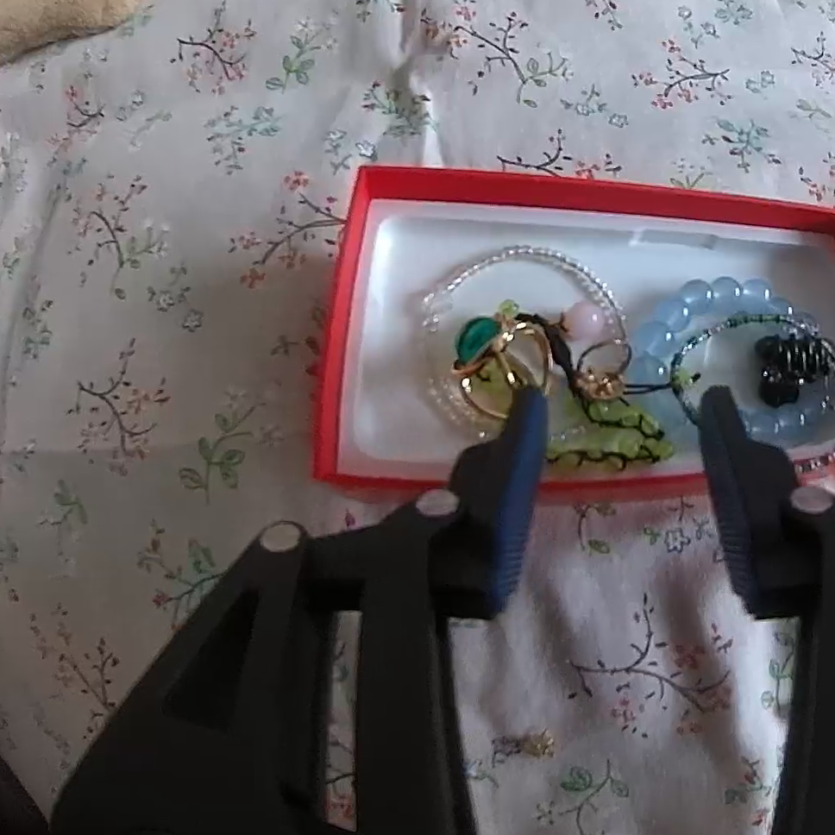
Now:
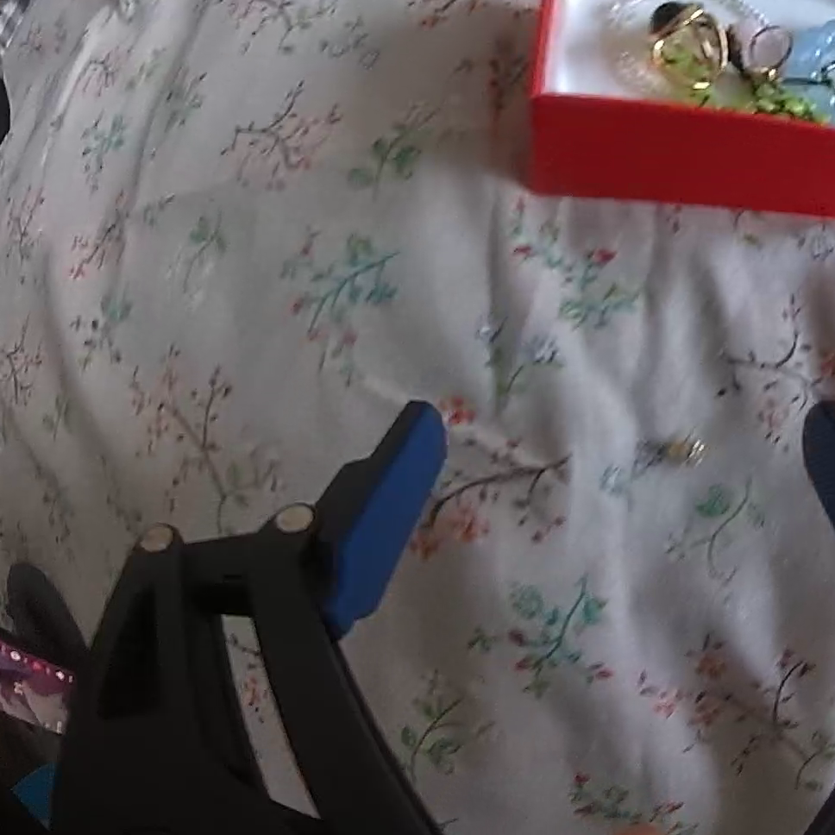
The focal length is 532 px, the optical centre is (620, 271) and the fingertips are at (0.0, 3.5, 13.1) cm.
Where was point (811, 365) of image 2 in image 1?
[667, 661]
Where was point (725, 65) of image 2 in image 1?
[551, 375]
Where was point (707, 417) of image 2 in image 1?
[560, 717]
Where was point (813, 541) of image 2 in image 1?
[682, 801]
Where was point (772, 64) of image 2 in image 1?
[610, 373]
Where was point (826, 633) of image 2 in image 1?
out of view
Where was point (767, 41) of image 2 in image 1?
[601, 356]
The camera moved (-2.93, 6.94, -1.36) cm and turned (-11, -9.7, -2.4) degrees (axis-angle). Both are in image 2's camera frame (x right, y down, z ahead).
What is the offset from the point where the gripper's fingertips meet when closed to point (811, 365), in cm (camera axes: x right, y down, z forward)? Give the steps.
In image 1: (667, 661)
Lens distortion: too large to triangulate
Estimated depth ≈ 17.3 cm
Right of the camera ≈ 6.6 cm
Down from the camera ≈ 3.2 cm
From the fingertips = (right, down, depth) - fingertips = (6.6, 3.2, 17.3) - (0.0, 3.5, 13.1) = (6.6, -0.3, 4.2) cm
Would closing now pinch that exact spot? no
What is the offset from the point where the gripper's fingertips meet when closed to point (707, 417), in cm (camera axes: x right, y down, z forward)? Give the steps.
In image 1: (560, 717)
Lens distortion: too large to triangulate
Estimated depth ≈ 16.5 cm
Right of the camera ≈ 2.8 cm
Down from the camera ≈ 4.7 cm
From the fingertips = (right, down, depth) - fingertips = (2.8, 4.7, 16.5) - (0.0, 3.5, 13.1) = (2.8, 1.2, 3.4) cm
Would closing now pinch that exact spot? no
